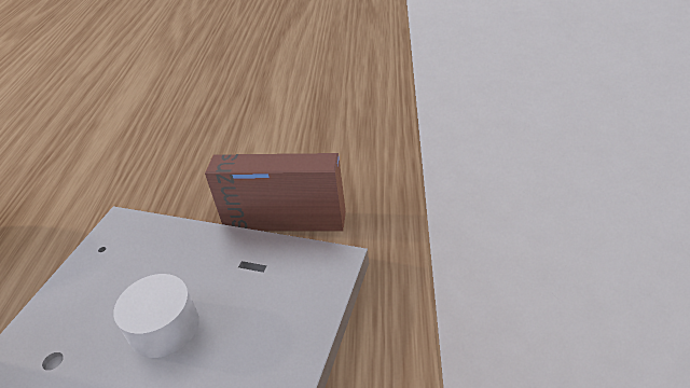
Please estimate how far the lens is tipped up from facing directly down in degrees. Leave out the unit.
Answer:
49
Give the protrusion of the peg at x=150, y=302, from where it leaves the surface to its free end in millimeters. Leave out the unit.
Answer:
21
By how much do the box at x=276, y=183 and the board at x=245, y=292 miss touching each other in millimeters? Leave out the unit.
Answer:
6
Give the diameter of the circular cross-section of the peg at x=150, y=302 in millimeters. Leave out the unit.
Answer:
35
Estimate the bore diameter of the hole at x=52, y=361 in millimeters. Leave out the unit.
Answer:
10
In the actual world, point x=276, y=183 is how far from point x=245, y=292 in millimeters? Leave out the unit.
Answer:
64
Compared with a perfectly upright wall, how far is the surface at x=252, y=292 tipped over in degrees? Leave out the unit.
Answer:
90
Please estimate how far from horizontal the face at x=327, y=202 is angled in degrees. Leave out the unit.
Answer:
90
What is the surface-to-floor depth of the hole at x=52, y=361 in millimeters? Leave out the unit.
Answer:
4
